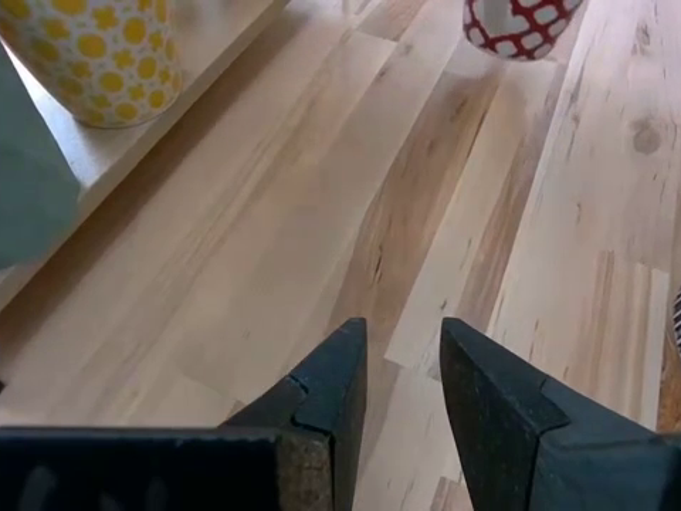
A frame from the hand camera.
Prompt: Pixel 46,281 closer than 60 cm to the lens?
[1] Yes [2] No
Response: [1]

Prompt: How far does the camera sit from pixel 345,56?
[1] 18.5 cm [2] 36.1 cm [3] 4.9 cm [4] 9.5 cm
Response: [2]

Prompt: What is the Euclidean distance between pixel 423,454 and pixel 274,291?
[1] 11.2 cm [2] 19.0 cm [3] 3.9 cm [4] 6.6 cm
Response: [1]

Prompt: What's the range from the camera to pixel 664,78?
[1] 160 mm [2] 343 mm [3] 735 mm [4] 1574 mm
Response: [2]

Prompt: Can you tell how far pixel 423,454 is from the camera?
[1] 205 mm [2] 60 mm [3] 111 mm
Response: [1]

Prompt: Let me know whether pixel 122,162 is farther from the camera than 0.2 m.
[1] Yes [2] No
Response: [1]

